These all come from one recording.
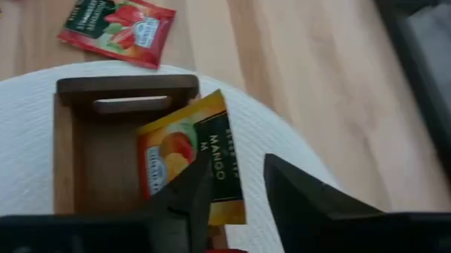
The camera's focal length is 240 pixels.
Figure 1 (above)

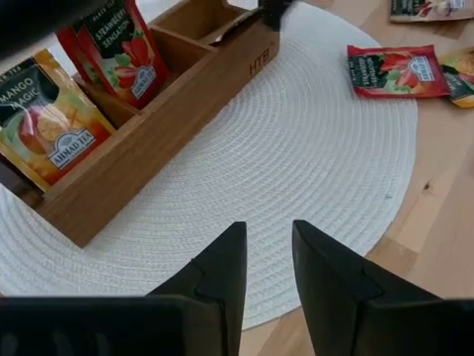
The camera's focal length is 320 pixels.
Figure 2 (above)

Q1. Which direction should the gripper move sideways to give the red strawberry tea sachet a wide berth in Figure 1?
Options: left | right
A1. right

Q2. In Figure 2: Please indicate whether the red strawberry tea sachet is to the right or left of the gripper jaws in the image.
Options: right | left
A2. right

